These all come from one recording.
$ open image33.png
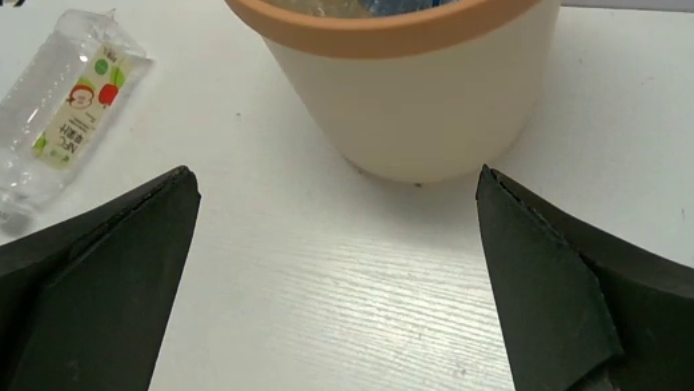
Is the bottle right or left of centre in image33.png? left
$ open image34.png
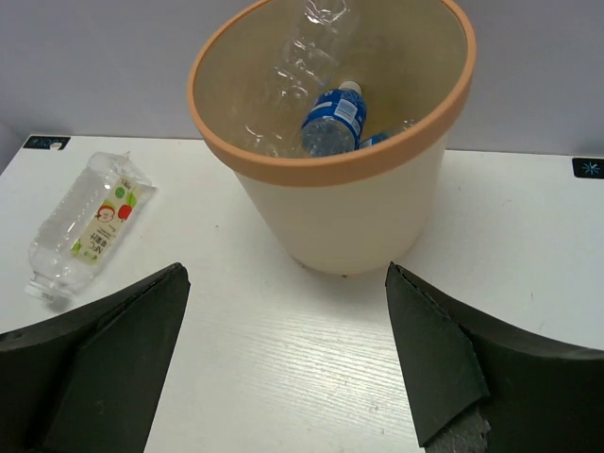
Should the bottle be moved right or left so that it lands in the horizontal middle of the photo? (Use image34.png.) right
